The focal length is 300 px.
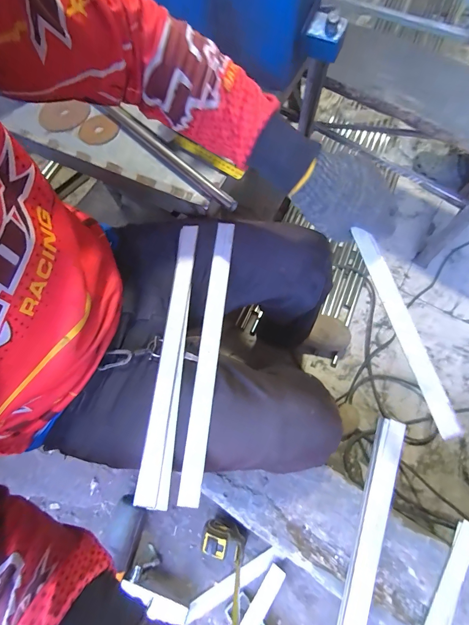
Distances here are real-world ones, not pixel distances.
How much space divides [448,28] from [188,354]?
145.7cm

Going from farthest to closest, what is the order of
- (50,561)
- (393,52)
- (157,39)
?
(393,52) → (50,561) → (157,39)

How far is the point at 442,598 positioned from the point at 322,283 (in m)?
0.479

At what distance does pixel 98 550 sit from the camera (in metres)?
0.321

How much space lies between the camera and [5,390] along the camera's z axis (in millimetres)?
275

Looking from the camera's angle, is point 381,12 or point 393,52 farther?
point 381,12

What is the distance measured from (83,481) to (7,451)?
0.265 m

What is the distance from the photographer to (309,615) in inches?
20.21

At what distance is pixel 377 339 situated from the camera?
3.001ft

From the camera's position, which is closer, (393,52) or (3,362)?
(3,362)

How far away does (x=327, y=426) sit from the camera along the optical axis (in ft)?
1.241

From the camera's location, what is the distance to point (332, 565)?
0.451m

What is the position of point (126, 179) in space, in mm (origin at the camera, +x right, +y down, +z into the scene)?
(-187, -230, 505)

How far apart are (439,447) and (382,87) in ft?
3.131

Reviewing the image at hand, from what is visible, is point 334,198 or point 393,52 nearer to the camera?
point 334,198

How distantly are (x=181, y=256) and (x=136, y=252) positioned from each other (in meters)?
0.072

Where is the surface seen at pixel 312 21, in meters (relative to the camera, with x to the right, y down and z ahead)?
(0.115, -0.432, 0.426)

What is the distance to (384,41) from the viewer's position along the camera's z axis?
795 mm

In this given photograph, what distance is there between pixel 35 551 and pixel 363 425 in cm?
78.2

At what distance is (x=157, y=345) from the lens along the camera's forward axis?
42.0 centimetres

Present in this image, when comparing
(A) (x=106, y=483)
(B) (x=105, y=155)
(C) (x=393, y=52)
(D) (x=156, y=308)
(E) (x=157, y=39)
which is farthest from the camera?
(C) (x=393, y=52)

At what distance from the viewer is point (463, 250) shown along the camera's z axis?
99.7 cm

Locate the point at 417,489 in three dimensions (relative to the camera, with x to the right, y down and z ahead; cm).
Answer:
(47.5, 45.7, 77.7)
